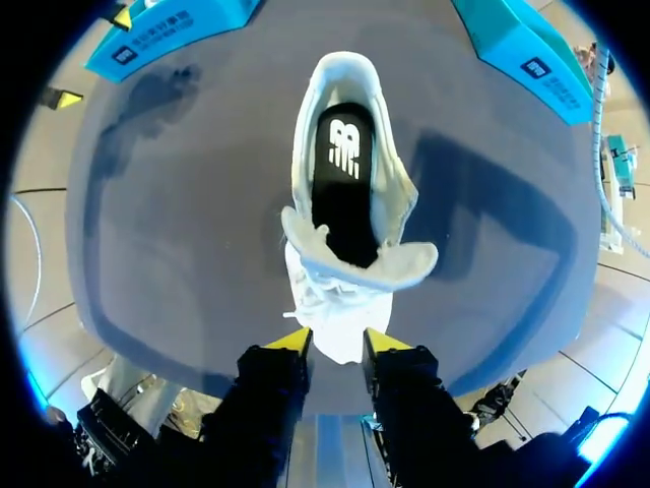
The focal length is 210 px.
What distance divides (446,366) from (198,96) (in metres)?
0.563

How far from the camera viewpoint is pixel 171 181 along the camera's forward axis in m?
0.212

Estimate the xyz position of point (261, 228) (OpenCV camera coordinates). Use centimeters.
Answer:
(-8.9, -2.5, 23.2)

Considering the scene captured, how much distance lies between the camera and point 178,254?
0.229 m

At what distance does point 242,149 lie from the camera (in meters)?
0.215

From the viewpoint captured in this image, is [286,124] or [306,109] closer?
[306,109]

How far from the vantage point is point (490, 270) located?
0.856 ft

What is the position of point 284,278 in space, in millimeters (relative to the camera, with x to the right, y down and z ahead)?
(-64, 33, 242)

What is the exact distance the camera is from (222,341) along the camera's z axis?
251 millimetres

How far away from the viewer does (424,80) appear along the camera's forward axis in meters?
0.211

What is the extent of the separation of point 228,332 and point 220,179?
20.1 centimetres

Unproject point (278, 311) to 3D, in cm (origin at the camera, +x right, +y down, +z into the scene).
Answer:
(-7.5, 7.6, 24.9)

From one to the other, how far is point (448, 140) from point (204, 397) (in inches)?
78.89

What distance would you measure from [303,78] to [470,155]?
244mm

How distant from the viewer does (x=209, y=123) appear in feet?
0.670

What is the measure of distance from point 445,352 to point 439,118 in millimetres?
340

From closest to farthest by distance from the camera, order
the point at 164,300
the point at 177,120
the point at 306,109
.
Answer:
the point at 306,109 < the point at 177,120 < the point at 164,300

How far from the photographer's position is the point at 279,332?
0.830 ft

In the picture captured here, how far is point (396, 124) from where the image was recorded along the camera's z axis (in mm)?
222

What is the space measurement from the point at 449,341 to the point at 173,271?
416 mm

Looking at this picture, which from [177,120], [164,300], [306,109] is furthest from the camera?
[164,300]

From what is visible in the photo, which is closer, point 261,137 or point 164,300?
point 261,137

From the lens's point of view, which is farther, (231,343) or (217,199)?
(231,343)
